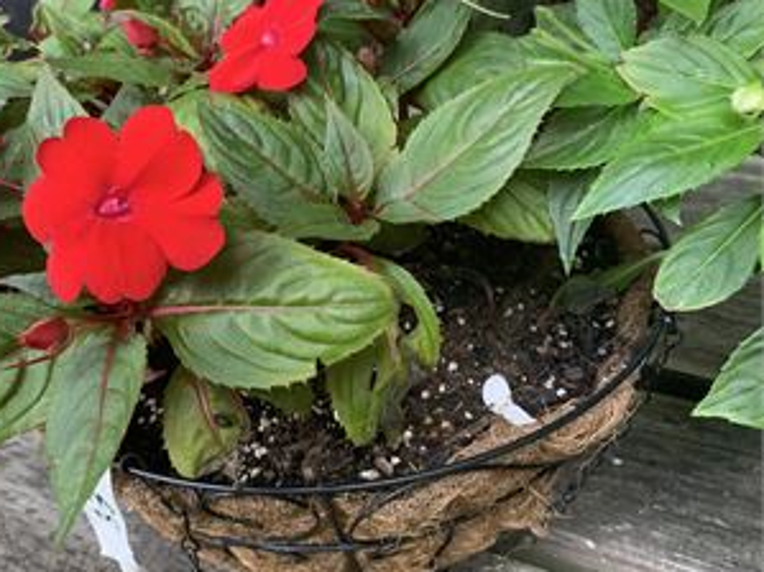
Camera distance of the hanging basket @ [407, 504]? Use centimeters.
76.7 cm
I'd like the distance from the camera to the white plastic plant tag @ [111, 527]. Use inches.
32.5 in
